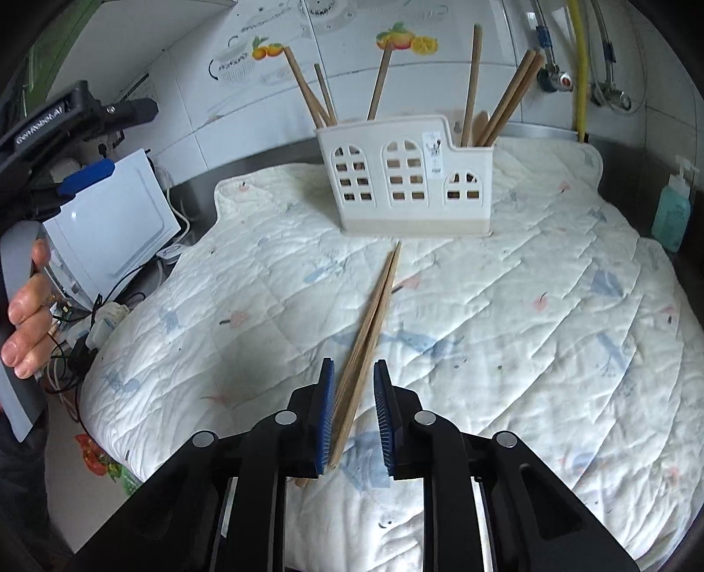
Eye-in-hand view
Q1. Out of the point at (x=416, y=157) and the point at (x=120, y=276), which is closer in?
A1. the point at (x=416, y=157)

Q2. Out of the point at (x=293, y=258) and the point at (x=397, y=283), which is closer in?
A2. the point at (x=397, y=283)

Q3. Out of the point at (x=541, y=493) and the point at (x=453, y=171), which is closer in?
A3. the point at (x=541, y=493)

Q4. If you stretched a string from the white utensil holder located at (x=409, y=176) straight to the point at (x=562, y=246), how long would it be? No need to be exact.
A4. 0.20 m

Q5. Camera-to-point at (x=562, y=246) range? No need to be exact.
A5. 0.24 m

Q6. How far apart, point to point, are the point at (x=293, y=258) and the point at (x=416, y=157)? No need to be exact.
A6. 0.19 m

